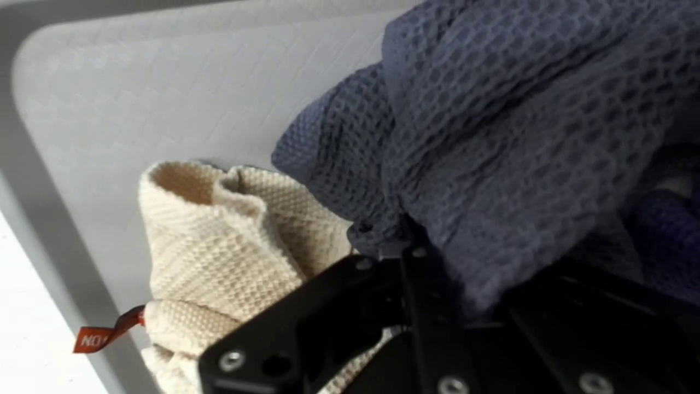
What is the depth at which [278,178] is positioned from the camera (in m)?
0.176

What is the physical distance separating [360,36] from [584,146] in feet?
0.293

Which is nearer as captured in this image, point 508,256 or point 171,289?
point 508,256

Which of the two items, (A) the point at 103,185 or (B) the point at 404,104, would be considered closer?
(B) the point at 404,104

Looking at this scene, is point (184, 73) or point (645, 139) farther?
point (184, 73)

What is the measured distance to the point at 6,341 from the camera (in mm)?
259

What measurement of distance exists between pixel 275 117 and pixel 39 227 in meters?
0.132

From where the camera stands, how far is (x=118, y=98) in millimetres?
173

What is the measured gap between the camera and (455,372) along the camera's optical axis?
7.2 centimetres

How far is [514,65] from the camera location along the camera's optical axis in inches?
4.43

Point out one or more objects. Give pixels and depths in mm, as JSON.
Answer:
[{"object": "grey tray", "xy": [136, 104], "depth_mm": 173}, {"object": "slate-blue waffle-weave towel", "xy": [524, 121], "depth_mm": 115}]

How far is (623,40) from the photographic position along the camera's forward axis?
108 millimetres

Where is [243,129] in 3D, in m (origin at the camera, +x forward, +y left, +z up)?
(0.175, 0.048, 0.027)

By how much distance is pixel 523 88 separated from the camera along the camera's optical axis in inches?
4.52

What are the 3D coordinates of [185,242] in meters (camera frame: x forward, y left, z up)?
(0.152, 0.064, -0.019)

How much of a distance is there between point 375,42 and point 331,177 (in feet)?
0.178

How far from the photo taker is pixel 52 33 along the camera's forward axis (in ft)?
0.529
